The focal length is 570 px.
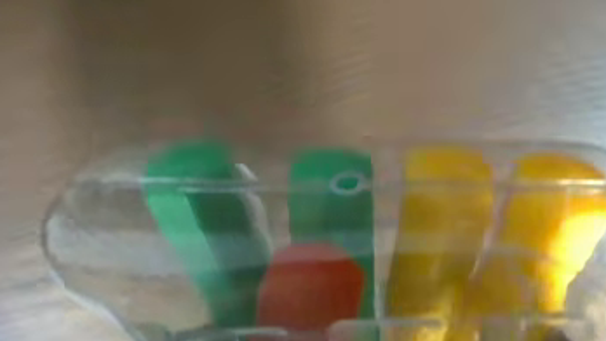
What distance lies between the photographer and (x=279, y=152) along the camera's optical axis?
0.598 feet

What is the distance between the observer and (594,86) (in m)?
0.152

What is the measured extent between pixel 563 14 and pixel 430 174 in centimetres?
6.0

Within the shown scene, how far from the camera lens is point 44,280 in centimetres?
22.7

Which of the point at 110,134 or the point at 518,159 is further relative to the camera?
the point at 110,134

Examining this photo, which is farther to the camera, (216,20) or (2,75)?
(2,75)

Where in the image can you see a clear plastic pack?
(363,247)

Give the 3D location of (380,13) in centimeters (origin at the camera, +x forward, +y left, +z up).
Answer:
(15.6, -2.2, 4.4)

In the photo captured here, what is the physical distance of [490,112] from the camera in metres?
0.162

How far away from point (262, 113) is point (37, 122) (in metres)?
0.077

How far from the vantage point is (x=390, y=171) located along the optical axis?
0.572 feet

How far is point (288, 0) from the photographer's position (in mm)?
160

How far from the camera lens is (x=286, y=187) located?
0.602 ft

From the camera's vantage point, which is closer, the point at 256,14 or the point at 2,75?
the point at 256,14

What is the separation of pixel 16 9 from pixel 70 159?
50 millimetres

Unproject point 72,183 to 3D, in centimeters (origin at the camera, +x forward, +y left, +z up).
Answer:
(20.0, 7.7, -0.4)

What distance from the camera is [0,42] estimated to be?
185 millimetres
